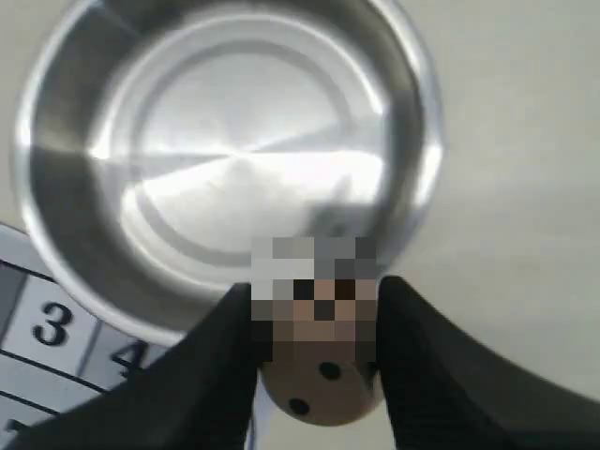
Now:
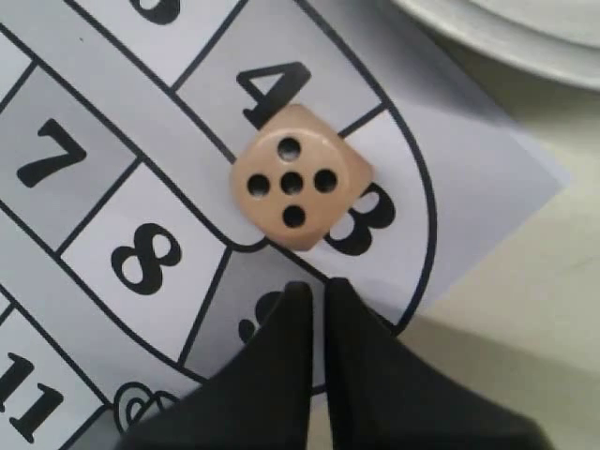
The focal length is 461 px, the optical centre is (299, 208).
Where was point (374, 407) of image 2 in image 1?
on the gripper
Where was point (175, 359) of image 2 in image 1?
out of view
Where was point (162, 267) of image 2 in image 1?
out of view
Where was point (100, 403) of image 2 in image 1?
out of view
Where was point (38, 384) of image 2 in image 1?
out of view
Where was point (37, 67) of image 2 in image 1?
out of view
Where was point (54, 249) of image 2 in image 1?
out of view
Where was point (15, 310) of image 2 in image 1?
out of view
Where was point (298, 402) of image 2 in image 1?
on the gripper
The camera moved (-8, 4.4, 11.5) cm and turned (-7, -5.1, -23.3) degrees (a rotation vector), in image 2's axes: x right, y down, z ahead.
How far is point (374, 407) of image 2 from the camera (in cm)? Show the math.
Match in image 1: it moves with the camera, so can't triangulate
Estimated depth ≈ 6.0 cm
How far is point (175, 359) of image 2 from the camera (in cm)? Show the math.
Match in image 1: out of view, so can't triangulate
Estimated depth ≈ 14.7 cm
